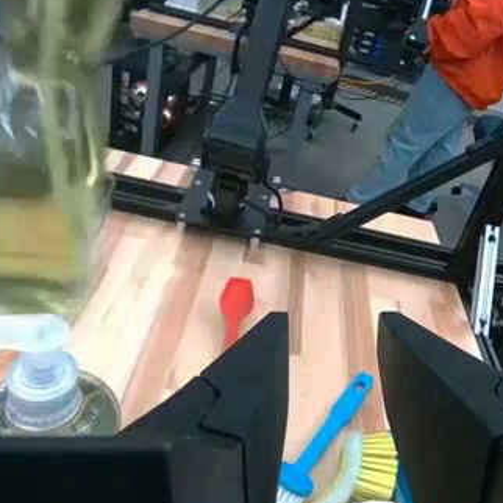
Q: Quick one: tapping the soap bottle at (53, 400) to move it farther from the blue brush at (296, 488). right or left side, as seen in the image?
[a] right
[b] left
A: a
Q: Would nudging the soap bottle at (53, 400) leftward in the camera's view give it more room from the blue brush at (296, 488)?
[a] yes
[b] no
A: a
